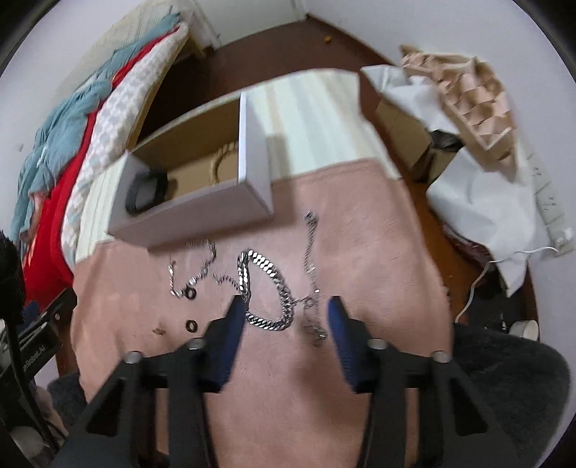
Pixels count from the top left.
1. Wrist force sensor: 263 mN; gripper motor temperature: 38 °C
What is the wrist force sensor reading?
The wrist force sensor reads 263 mN.
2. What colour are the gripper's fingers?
Dark grey or black
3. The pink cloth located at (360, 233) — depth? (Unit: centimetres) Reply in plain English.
Looking through the camera, the pink cloth located at (360, 233) is about 18.9 centimetres away.
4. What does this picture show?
A gripper hangs over a pinkish cloth with bracelets and other small jewellery laid out on it, next to an open white box.
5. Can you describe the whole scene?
Several pieces of jewellery, including chains, rings and bracelets, are spread on a pinkish cloth, with dark gripper fingers reaching in from the bottom. Behind them is an open white box with a few items inside, standing partly on a striped cloth. Red, blue and patterned fabrics are on the left, and crumpled paper and boxes are on the right.
